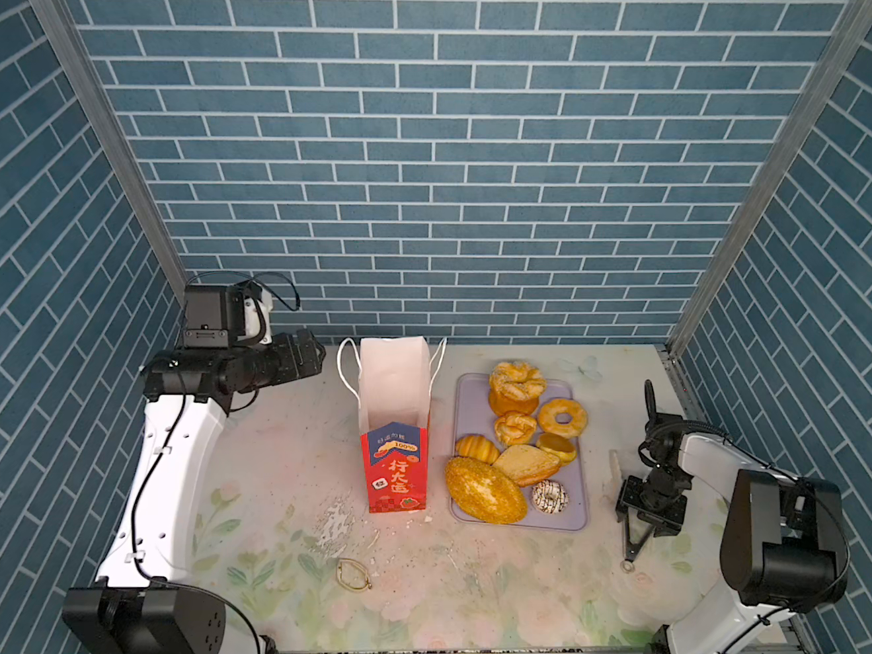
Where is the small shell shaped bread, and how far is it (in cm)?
(512, 427), 103.5 cm
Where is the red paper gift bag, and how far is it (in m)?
(395, 369), 0.944 m
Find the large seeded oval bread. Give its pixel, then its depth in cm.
(477, 487), 91.1 cm
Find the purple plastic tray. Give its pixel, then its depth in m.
(473, 412), 1.116 m
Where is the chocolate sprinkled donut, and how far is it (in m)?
(548, 496), 0.949 m
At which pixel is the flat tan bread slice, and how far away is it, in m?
(526, 465), 0.966 m
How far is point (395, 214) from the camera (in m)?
1.008
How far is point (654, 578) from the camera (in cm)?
87.4
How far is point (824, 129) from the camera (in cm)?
83.3
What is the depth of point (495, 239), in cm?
105.3
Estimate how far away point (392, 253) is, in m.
1.081
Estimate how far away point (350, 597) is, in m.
0.852
